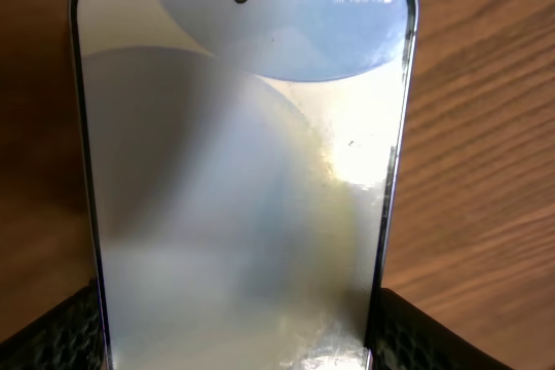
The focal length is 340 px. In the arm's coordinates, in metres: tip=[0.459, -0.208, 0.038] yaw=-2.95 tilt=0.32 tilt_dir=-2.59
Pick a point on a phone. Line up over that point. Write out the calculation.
Phone: pixel (244, 91)
Spot straight below the gripper: (235, 304)
Error right in the picture ≈ 0.000 m
Error up in the picture ≈ 0.059 m
Picture right, in the arm's axes = (cos(yaw), sin(yaw)) = (cos(-2.95), sin(-2.95)) = (-0.982, -0.190)
Picture up, in the arm's axes = (-sin(yaw), cos(yaw)) = (0.190, -0.982)
Move = error right * picture right + error up * picture up = 0.000 * (-0.982, -0.190) + 0.059 * (0.190, -0.982) = (0.011, -0.058) m
Target = tip + move = (0.459, -0.208) + (0.011, -0.058) = (0.470, -0.266) m
Distance to move = sqrt(0.011^2 + (-0.058)^2) = 0.059 m
Lined up to begin with (within 0.02 m)? 0.059 >= 0.02, so no
